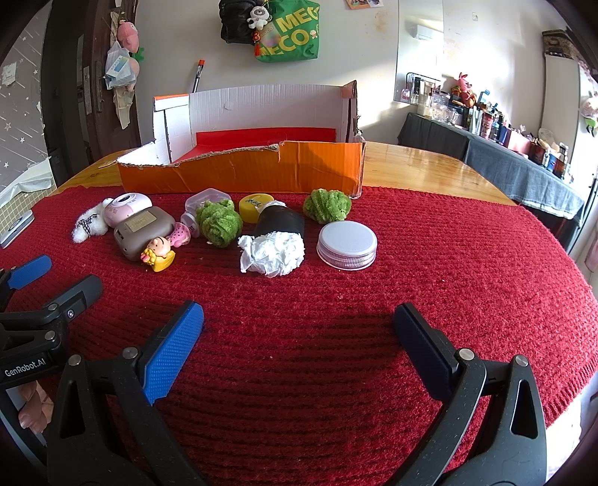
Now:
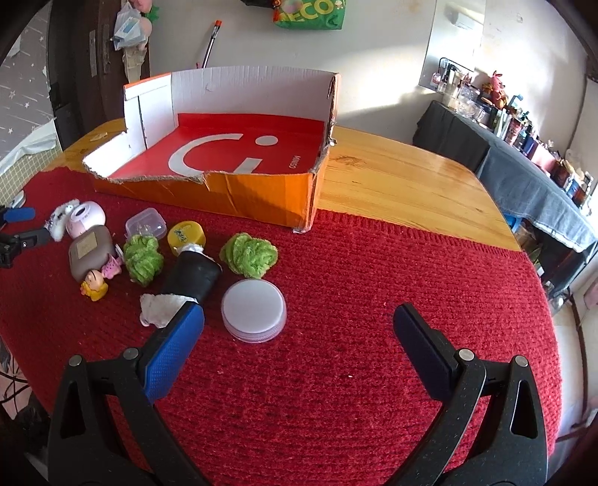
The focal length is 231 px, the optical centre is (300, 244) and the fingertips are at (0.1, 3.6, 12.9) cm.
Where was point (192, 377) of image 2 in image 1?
[311, 311]
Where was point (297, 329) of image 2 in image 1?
[387, 255]
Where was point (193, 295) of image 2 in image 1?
[297, 232]
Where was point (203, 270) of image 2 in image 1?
[295, 216]
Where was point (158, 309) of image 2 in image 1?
[263, 246]
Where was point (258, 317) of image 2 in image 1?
[359, 242]
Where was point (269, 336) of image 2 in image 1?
[371, 258]
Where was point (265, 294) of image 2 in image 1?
[356, 227]
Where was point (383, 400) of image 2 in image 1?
[474, 295]
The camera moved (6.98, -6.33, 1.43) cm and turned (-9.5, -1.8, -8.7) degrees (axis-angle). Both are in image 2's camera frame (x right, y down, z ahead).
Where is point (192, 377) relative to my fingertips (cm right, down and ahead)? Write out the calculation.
Same point in image 1: (311, 311)
Lens distortion: too large to triangulate
Depth ≈ 11.0 cm
Right of the camera ≈ -6.4 cm
Down from the camera ≈ 8.0 cm
From the fingertips = (right, down, depth) - fingertips = (-6.4, 8.0, 11.0) - (0.1, 3.6, 12.9) = (-6.5, 4.4, -1.9) cm
Would the fingertips close on that exact spot? no
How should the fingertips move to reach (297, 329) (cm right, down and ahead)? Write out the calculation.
Same point in image 1: (387, 255)
Lens distortion: small
Corrected for the turn = (387, 255) rotated by (9.5, 1.8, 8.7) degrees = (396, 230)
Parallax in x = 396 - 297 = 99 px
Pixels from centre = 396 - 300 = 96 px
Depth = (focal length × move right - pixels from centre × move ahead) / parallax = (231 × 6.98 - 96 × 1.43) / 99 = (1612.38 - 137.28) / 99 = 1475.1 / 99 = 14.9 cm
Right of the camera ≈ -0.2 cm
Down from the camera ≈ 5.8 cm
From the fingertips = (right, down, depth) - fingertips = (-0.2, 5.8, 14.9) - (0.1, 3.6, 12.9) = (-0.3, 2.2, 2.0) cm
Would the fingertips close on that exact spot? no
